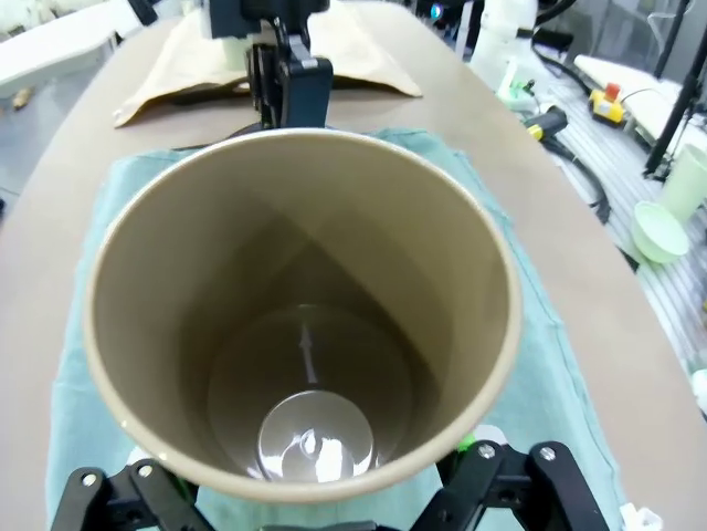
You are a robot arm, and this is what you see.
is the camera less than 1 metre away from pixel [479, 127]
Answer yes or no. Yes.
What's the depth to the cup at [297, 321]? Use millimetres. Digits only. 166
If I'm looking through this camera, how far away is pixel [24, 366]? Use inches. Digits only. 8.6
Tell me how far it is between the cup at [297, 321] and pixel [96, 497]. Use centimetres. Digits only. 10.7
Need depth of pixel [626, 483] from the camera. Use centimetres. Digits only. 18.7
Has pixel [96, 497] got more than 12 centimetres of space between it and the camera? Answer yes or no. No.
